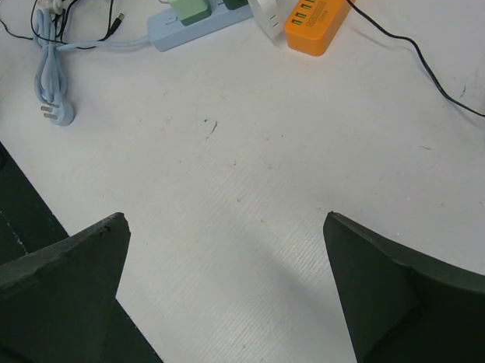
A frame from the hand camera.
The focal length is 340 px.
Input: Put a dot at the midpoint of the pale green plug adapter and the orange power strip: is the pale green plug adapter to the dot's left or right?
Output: Left.
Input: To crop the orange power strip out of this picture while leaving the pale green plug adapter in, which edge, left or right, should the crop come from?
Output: Right.
